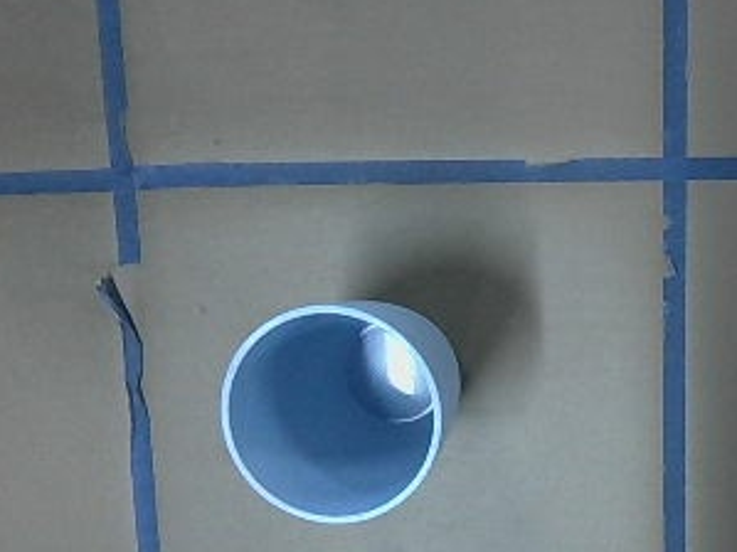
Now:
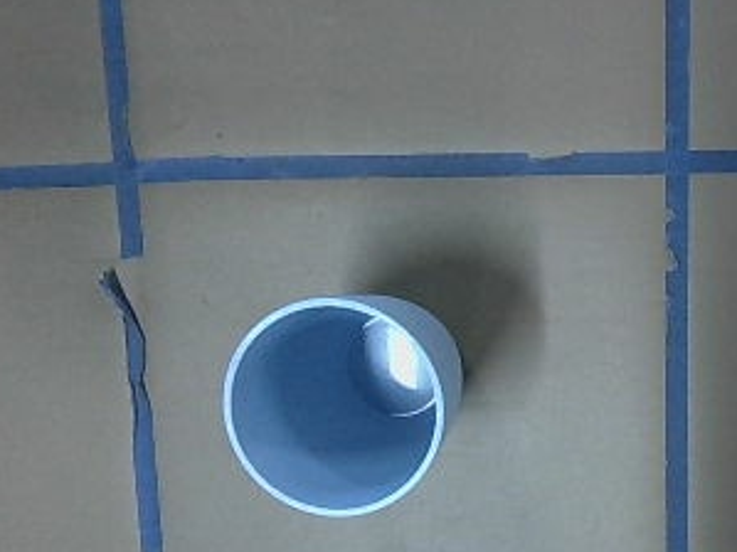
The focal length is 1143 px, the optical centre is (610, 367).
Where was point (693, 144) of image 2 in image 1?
[691, 150]
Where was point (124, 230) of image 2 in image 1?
[122, 236]
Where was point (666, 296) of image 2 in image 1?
[664, 303]
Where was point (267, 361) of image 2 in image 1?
[264, 367]
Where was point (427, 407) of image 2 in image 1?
[425, 413]
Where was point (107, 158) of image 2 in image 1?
[104, 165]
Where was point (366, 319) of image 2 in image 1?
[363, 325]
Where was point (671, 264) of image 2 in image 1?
[669, 271]
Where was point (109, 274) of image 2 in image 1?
[107, 280]
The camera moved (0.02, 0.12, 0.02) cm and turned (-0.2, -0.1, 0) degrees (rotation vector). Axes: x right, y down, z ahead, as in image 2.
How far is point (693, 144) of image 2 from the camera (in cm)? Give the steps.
In image 1: (691, 150)
Lens distortion: small
With the camera's turn undone = (691, 150) rotated by (0.2, 0.1, 0) degrees = (693, 146)
Parallax in y = 146 − 144 = 2 px, too small to triangulate
Estimated depth ≈ 48.5 cm
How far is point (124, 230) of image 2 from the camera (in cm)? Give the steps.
In image 1: (122, 236)
Lens distortion: small
With the camera's turn undone = (122, 236) rotated by (0.2, 0.1, 0) degrees = (124, 232)
Parallax in y = 232 − 230 = 2 px, too small to triangulate
Estimated depth ≈ 50.0 cm
